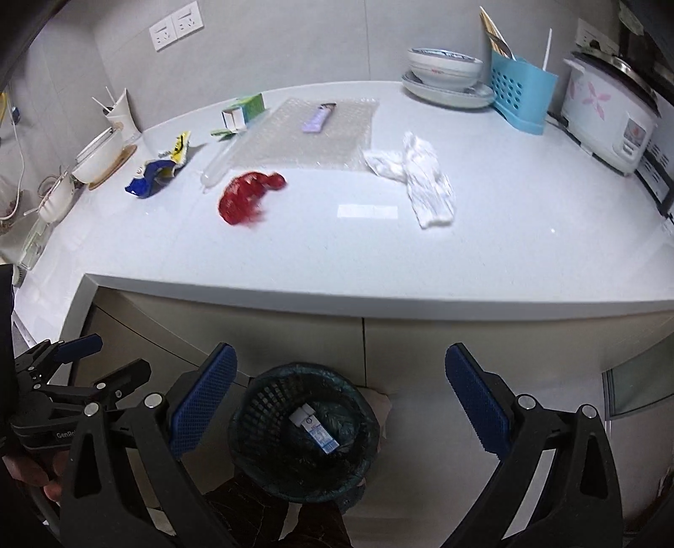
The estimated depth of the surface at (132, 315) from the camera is 14.6 inches.
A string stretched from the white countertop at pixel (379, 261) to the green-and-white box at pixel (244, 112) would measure 14.0 inches.
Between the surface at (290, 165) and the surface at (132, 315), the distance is 16.0 inches.
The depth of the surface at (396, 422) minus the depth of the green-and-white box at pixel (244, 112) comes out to 18.0 inches.
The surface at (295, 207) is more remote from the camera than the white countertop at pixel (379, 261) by 1.7 inches.
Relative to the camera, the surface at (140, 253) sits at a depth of 9.5 inches.
